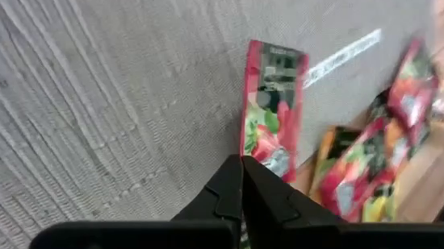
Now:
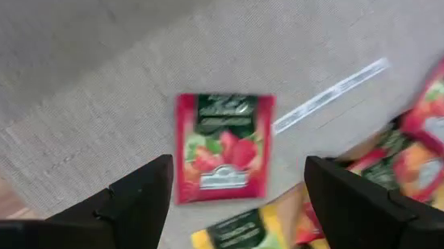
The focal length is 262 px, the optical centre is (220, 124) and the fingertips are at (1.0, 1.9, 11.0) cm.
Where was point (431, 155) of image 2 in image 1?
[401, 131]
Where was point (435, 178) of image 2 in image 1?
[402, 154]
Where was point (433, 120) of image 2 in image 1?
[404, 98]
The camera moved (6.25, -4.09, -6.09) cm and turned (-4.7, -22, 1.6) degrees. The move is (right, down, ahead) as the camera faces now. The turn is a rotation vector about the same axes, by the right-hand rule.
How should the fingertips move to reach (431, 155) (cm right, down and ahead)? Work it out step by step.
In image 1: (401, 131)
Lens distortion: small
Corrected for the turn = (401, 131) rotated by (4.7, 22, -1.6) degrees = (619, 98)
Disparity in x = 619 - 431 = 188 px
Pixels from centre = 619 - 220 = 399 px
Depth = (focal length * move right - pixels from centre * move ahead) / disparity = (262 * 6.25 - 399 * (-6.09)) / 188 = (1637.5 - (-2429.91)) / 188 = 4067.41 / 188 = 21.6 cm
Right of the camera ~ 17.6 cm
Down from the camera ~ 2.6 cm
Offset = (right, down, depth) - fingertips = (17.6, 2.6, 21.6) - (1.0, 1.9, 11.0) = (16.6, 0.7, 10.6) cm
Between the fingers? no
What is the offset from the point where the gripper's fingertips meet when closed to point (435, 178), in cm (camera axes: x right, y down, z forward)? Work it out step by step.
In image 1: (402, 154)
Lens distortion: small
Corrected for the turn = (402, 154) rotated by (4.7, 22, -1.6) degrees = (618, 132)
Disparity in x = 618 - 435 = 183 px
Pixels from centre = 618 - 220 = 398 px
Depth = (focal length * move right - pixels from centre * move ahead) / disparity = (262 * 6.25 - 398 * (-6.09)) / 183 = (1637.5 - (-2423.82)) / 183 = 4061.32 / 183 = 22.2 cm
Right of the camera ~ 18.4 cm
Down from the camera ~ 4.7 cm
Offset = (right, down, depth) - fingertips = (18.4, 4.7, 22.2) - (1.0, 1.9, 11.0) = (17.4, 2.8, 11.2) cm
Between the fingers? no
